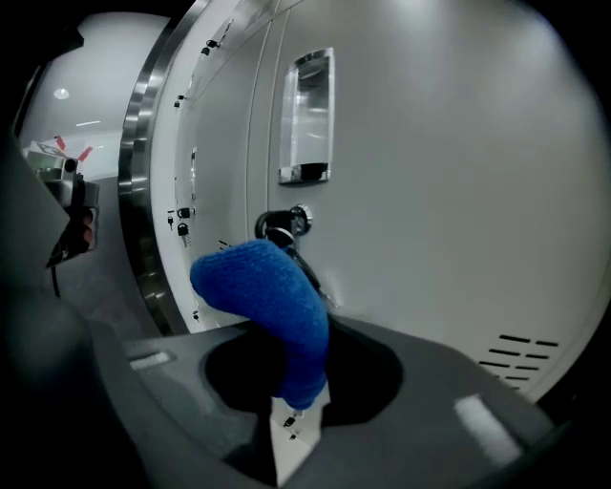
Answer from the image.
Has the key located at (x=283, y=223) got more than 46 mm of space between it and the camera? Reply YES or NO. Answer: YES.
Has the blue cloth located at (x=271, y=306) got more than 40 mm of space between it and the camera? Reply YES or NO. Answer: YES.
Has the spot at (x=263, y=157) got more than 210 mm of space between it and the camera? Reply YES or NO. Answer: NO.
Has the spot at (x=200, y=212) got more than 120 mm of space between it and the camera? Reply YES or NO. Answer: YES.
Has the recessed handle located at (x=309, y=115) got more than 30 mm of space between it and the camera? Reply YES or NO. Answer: YES.
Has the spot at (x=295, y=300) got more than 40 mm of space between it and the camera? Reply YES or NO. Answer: YES.
